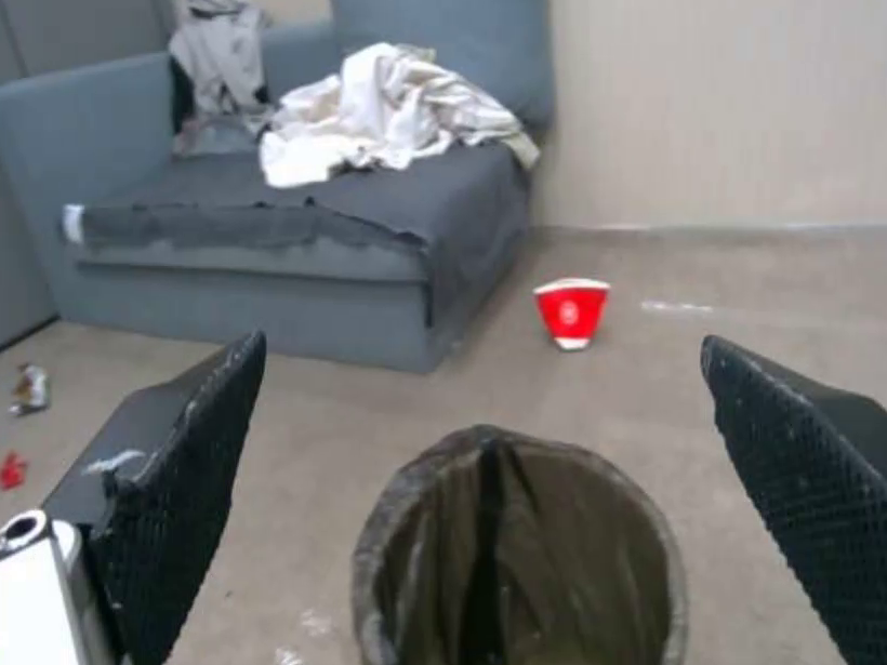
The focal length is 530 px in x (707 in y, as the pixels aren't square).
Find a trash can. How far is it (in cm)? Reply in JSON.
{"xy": [523, 573], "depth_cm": 54.9}
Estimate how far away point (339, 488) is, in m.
0.936
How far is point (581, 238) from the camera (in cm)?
160.3
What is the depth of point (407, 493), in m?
0.487
